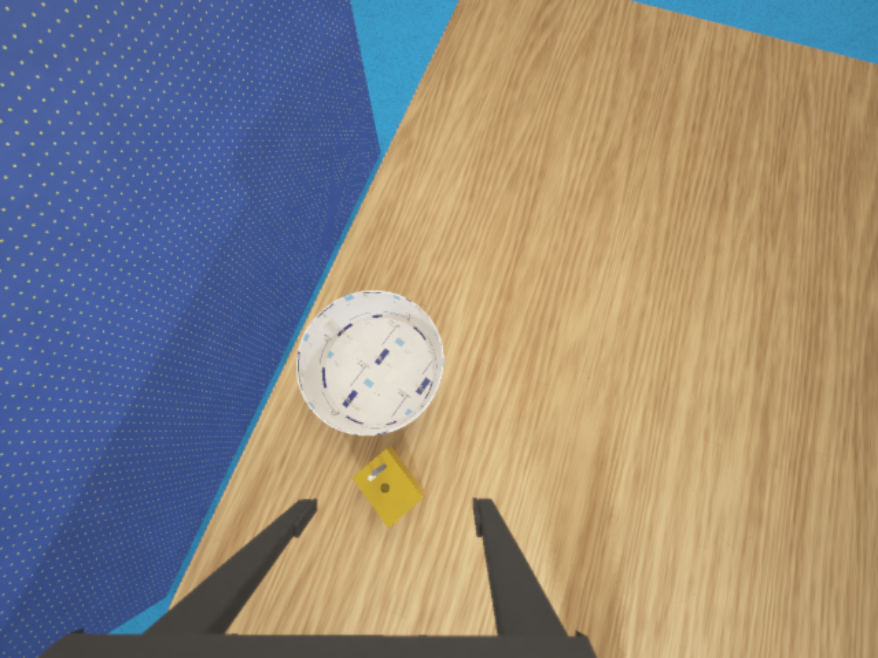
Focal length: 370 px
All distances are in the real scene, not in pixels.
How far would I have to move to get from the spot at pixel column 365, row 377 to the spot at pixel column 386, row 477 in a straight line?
13.7 cm
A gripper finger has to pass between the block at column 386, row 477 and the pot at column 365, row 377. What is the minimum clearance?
1.7 cm
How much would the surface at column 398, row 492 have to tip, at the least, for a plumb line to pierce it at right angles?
0°
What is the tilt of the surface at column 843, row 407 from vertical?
90°
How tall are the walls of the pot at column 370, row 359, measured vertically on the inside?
7.2 cm
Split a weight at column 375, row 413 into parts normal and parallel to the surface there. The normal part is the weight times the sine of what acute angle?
90°
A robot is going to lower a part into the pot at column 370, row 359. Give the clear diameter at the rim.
17.0 cm
